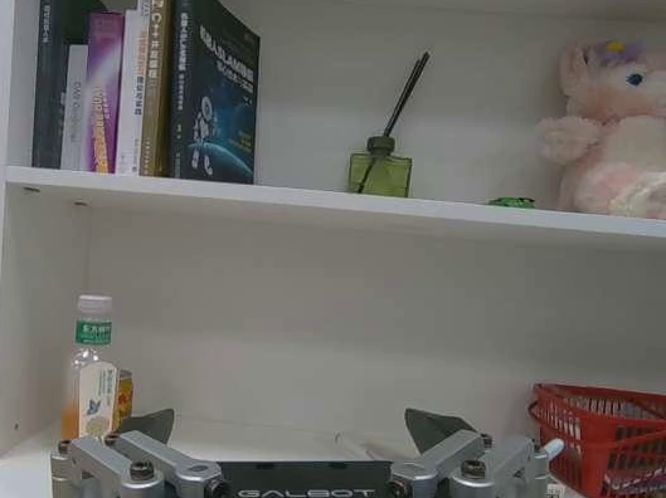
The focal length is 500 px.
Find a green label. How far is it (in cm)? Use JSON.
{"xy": [91, 332], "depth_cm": 57.6}
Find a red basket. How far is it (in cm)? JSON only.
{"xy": [611, 460], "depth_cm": 60.5}
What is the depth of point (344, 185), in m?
0.734
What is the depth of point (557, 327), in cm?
75.5
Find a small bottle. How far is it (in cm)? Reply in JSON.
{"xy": [379, 172], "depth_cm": 71.5}
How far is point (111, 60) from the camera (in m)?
0.592
